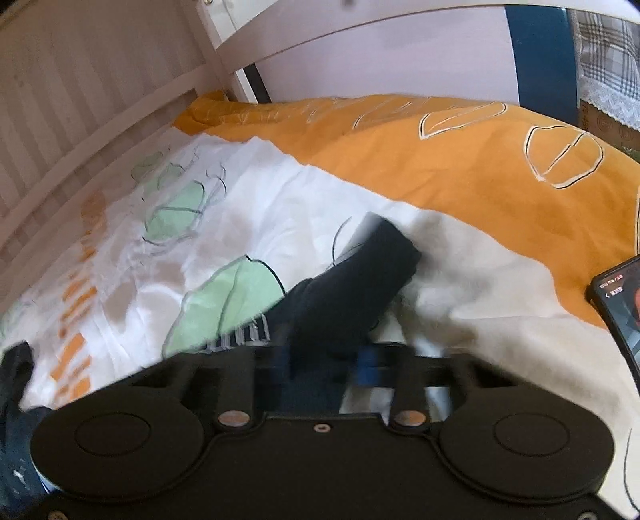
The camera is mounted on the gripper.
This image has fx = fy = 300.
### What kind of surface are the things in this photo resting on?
They are resting on soft, patterned bedding.

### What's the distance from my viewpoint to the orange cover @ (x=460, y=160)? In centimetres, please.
20.0

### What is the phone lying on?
The phone is lying on the patterned bedding.

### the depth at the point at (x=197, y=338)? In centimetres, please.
19.8

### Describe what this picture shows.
A black gripper is in front of patterned bedding with a dark piece of fabric at its jaws, another dark item at the left edge and a phone at the right edge.

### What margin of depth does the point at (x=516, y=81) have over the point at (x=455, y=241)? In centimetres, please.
10.1

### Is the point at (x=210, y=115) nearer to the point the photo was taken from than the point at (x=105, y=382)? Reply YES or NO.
NO

